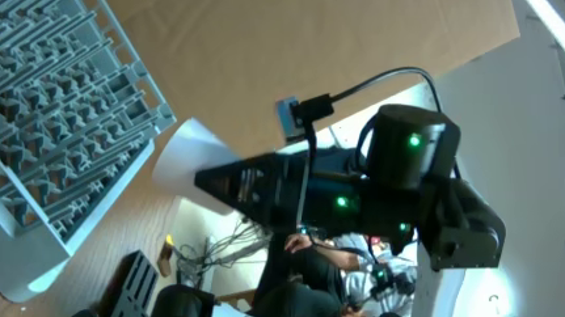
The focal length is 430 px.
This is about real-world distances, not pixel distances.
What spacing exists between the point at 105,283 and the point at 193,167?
0.313 meters

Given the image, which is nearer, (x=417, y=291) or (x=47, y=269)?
(x=47, y=269)

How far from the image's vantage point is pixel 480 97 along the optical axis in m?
3.656

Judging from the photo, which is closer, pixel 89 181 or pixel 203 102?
pixel 89 181

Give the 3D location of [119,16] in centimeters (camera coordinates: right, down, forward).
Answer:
(-33.6, -29.3, 86.2)

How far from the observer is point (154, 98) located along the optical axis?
2.895 ft

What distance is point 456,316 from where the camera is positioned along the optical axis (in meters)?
0.457

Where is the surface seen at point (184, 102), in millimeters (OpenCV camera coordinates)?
(-221, -124, 941)

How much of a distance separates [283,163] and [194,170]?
0.086 meters

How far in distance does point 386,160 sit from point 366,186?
0.117 feet

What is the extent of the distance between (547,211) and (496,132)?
92.6 centimetres

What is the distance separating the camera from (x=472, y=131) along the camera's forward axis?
3.735 metres

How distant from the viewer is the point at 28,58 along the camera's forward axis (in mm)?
594

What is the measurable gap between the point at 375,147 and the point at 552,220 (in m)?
4.350

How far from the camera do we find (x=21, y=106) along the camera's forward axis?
53.7 cm

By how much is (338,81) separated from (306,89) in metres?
0.071

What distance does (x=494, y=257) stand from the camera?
1.303 feet

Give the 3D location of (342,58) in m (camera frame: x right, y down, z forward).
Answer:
(0.121, -0.206, 0.915)

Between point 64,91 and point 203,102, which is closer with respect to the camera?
point 64,91

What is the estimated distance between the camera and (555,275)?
4216 millimetres

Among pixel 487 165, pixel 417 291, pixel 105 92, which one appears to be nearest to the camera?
pixel 417 291

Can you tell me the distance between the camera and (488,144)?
12.380ft

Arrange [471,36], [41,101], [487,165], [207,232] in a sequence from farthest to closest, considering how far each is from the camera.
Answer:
[487,165] → [207,232] → [471,36] → [41,101]
